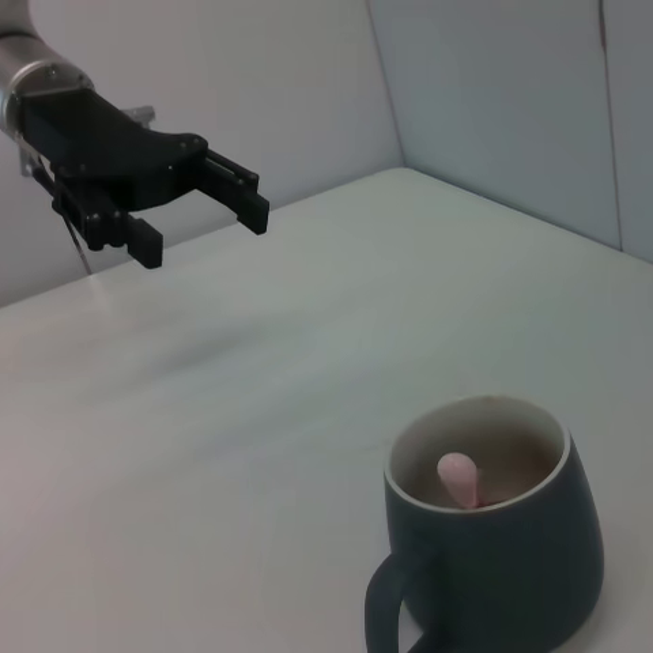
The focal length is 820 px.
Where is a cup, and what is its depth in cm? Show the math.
Position in the image: (502, 577)
Edges: (388, 525), (597, 525)
Size in the image = 597 − 388 = 209 px
Actual size ≈ 8.9 cm
Distance from the camera = focal length × actual size / size in the image = 820 × 8.9 / 209 = 34.9 cm
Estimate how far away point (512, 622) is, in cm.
33.0
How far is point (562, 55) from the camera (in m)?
0.636
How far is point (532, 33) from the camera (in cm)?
65.9
